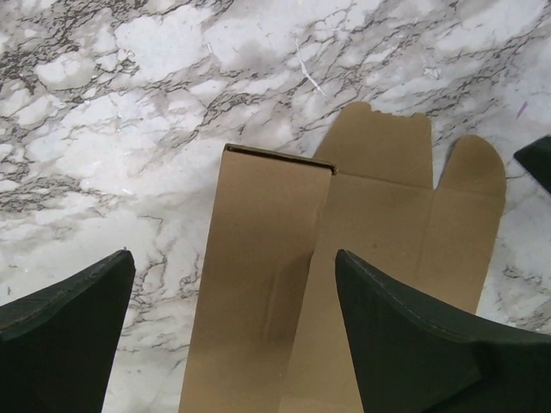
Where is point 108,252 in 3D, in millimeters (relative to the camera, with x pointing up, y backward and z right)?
(-33, -259, -119)

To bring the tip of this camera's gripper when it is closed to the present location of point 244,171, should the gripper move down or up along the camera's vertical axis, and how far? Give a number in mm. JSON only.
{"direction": "up", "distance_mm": 36}

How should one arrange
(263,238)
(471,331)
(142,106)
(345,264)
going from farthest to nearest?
(142,106) > (263,238) > (345,264) > (471,331)

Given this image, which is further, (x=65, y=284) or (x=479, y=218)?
(x=479, y=218)

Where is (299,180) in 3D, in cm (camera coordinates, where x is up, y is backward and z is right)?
(1.1, -16.2, 1.0)

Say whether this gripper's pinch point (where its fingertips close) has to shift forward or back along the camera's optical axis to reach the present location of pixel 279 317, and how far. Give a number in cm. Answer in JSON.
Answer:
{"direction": "forward", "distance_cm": 2.3}

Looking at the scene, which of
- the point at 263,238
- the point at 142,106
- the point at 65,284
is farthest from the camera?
the point at 142,106

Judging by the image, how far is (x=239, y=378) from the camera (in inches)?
6.89

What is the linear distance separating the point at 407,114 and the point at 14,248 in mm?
291

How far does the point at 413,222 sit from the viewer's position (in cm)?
26.5

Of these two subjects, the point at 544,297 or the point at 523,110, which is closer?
the point at 523,110

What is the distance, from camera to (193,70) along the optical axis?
24.4 centimetres

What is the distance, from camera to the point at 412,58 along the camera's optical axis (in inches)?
9.84

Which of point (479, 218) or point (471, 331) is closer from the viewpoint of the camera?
point (471, 331)

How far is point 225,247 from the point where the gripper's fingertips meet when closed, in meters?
0.019

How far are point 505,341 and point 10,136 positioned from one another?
0.293 m

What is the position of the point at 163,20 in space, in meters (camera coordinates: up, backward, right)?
(0.121, -0.238, -0.073)

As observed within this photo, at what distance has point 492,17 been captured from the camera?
249 mm

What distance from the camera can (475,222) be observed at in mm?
267

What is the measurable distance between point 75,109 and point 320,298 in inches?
8.46

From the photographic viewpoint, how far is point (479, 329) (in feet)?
0.246

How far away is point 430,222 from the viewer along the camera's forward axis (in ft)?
0.871

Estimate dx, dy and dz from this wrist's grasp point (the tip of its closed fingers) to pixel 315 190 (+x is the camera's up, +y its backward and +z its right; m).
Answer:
(0.027, -0.014, 0.034)

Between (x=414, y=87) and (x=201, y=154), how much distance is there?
0.488ft

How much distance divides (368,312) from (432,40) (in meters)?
0.209

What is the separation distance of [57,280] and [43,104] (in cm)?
12.4

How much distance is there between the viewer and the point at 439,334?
0.072 metres
